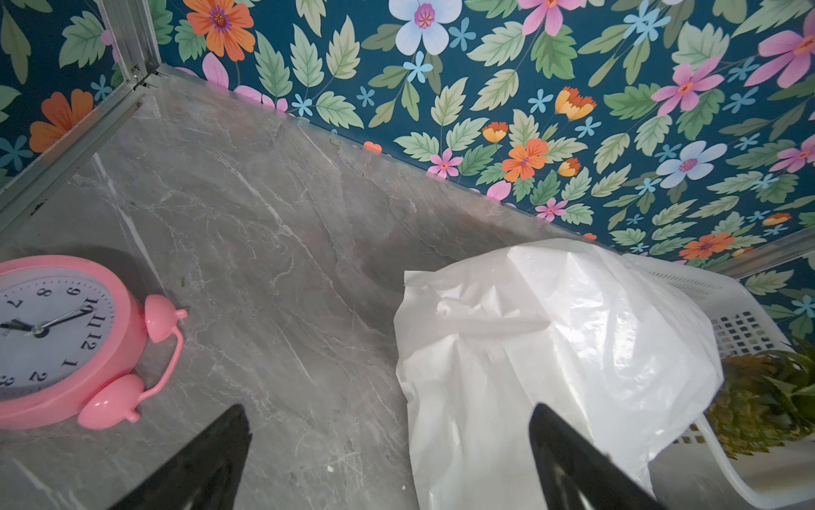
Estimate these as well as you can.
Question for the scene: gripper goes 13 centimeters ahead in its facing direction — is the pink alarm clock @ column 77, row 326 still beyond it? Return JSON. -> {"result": false}
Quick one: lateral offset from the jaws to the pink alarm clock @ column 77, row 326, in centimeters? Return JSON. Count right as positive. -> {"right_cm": -22.7}
